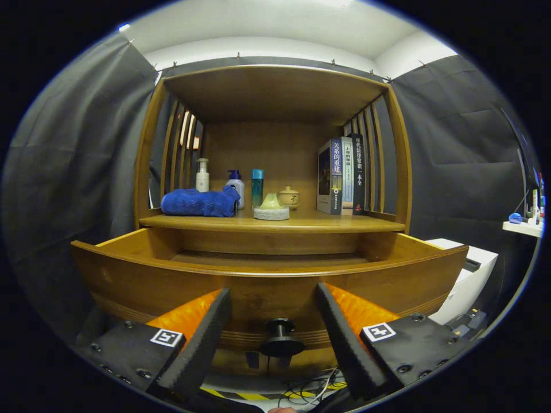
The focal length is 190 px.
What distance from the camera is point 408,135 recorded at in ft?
3.864

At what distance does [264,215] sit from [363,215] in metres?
0.309

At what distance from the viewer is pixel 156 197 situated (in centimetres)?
109.8

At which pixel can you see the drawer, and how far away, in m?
(266, 281), 0.155 m

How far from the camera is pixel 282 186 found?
0.708 metres

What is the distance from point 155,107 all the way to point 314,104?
0.464 metres

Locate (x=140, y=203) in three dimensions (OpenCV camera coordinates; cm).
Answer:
(-28.8, -1.0, 32.8)

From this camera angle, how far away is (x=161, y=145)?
1.057m

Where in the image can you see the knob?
[278, 339]

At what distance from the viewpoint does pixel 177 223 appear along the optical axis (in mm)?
327

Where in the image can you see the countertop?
(272, 222)

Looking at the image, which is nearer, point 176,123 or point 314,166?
point 176,123

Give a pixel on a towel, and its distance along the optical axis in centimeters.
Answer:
(200, 202), 39.4 centimeters

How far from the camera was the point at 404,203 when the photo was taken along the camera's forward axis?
1.117 feet

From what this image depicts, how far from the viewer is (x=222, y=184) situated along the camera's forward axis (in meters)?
0.695

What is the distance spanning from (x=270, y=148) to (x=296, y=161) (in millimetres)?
114

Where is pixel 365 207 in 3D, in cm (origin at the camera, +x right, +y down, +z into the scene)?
(27.3, 0.3, 52.7)

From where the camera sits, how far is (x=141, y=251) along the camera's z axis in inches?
11.25

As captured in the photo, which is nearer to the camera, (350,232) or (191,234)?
(350,232)

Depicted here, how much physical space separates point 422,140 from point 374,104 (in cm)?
120.0

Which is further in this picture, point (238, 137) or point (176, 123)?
point (238, 137)
